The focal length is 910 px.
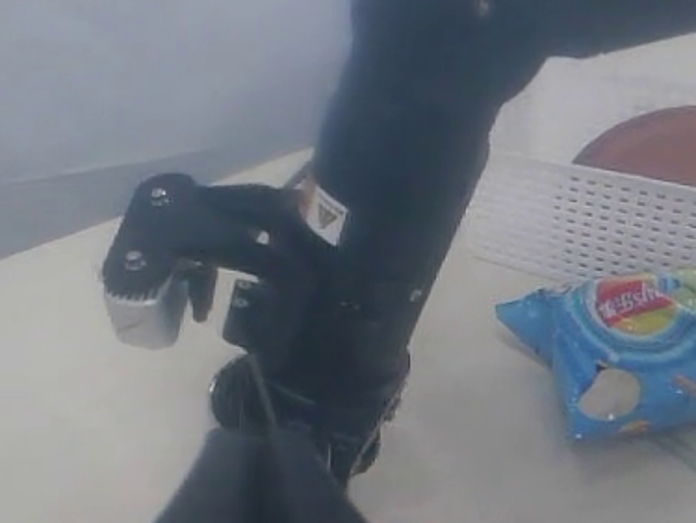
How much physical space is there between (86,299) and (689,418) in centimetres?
39.1

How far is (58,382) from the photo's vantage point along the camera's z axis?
22.01 inches

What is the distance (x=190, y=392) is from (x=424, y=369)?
0.469ft

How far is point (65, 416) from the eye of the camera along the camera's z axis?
53.3cm

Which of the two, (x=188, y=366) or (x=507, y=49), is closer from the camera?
(x=507, y=49)

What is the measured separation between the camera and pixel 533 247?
0.62m

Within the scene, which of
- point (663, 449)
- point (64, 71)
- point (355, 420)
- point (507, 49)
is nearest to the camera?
point (507, 49)

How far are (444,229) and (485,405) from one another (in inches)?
7.66

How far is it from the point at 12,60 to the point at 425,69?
587 mm

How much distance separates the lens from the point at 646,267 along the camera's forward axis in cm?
59.0

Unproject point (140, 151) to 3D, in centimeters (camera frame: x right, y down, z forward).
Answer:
(-20.9, -11.1, 90.5)

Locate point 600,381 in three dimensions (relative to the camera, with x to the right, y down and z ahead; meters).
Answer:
(0.129, 0.062, 0.486)

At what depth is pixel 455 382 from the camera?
55.2 cm

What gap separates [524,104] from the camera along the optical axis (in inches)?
28.24

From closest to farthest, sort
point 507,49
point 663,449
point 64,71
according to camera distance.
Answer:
point 507,49
point 663,449
point 64,71

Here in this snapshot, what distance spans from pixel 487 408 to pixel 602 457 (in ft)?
0.22

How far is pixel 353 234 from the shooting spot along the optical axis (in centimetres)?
36.6

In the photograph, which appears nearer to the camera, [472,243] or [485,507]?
[485,507]

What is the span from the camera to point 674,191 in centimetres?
55.4

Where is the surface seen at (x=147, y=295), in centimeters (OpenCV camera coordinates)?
(-8.2, 1.4, 36.6)

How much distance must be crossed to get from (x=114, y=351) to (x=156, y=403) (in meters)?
0.06

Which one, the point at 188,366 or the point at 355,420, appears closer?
the point at 355,420

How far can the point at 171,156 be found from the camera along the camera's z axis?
36.55 inches
